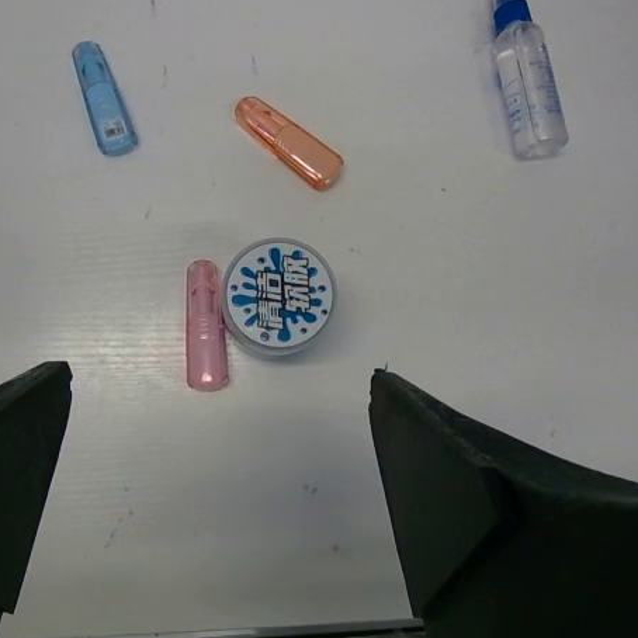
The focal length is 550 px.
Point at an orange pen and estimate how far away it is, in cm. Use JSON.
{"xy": [297, 146], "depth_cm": 37.2}
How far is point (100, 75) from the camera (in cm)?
37.8
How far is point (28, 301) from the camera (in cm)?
36.7
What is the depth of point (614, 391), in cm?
36.2
